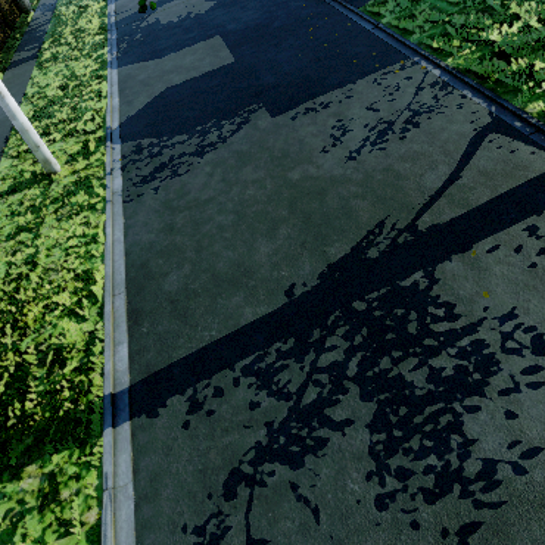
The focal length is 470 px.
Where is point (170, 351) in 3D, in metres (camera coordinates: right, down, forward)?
(-1.34, 0.98, 6.24)

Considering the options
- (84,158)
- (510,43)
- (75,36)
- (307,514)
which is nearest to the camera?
(307,514)

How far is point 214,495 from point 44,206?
679 centimetres

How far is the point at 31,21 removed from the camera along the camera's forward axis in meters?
20.7

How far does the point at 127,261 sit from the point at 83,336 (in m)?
1.47

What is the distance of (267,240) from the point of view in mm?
7088

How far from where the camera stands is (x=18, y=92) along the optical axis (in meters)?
14.2

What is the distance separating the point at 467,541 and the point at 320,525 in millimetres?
1204

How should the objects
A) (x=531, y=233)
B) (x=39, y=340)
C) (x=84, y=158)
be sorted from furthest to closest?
(x=84, y=158) → (x=39, y=340) → (x=531, y=233)

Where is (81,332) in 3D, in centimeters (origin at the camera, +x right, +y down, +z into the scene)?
(-276, 82, 683)

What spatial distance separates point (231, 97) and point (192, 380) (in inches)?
275

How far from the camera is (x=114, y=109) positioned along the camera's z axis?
38.5ft

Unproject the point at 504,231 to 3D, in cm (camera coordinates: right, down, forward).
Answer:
(292, -56, 613)

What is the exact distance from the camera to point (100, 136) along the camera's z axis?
428 inches

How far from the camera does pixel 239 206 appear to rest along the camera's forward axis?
777 centimetres

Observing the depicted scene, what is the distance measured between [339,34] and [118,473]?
10540mm

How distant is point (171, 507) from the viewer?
5.01 metres

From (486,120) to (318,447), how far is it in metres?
5.85

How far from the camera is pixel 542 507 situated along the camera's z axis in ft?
14.1

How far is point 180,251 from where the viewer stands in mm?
7431

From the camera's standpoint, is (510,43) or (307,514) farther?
(510,43)

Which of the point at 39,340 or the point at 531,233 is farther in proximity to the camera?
the point at 39,340

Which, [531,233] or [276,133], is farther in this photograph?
[276,133]
